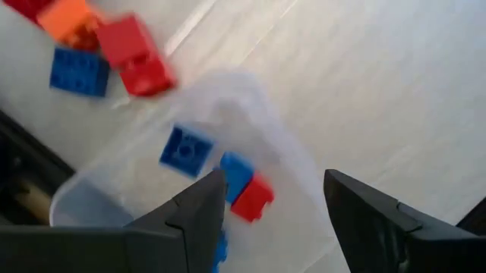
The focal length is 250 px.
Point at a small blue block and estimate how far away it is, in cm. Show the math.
Location: (80, 71)
Opposite edges: (76, 92), (83, 51)
Size in pixels = √((83 − 76)² + (92 − 51)²) = 42 px
Real size ≈ 3.0 cm
Depth = focal length × real size ÷ size in pixels = 250 × 3.0 ÷ 42 = 17.9 cm
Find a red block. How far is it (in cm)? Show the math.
Location: (257, 194)
Opposite edges: (242, 217), (267, 183)
Size in pixels = √((267 − 242)² + (217 − 183)²) = 42 px
Real size ≈ 3.2 cm
Depth = focal length × real size ÷ size in pixels = 250 × 3.2 ÷ 42 = 19.0 cm
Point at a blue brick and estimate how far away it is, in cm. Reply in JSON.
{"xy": [237, 167], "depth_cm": 18.1}
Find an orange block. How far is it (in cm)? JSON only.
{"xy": [70, 20], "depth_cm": 16.2}
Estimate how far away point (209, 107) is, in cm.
20.3
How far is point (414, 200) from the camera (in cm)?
22.8
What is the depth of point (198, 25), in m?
0.195
